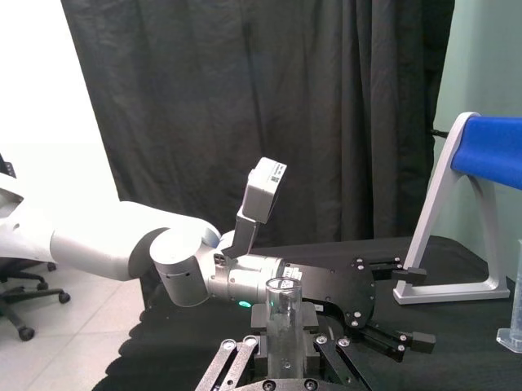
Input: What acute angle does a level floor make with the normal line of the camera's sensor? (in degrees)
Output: 15
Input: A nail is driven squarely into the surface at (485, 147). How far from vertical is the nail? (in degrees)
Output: 75
